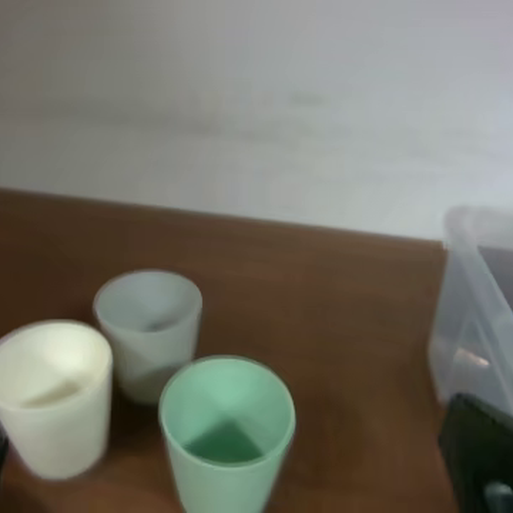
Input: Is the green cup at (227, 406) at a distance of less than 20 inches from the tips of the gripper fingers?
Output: yes
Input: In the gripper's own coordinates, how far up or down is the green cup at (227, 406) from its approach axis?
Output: down by 6.1 inches
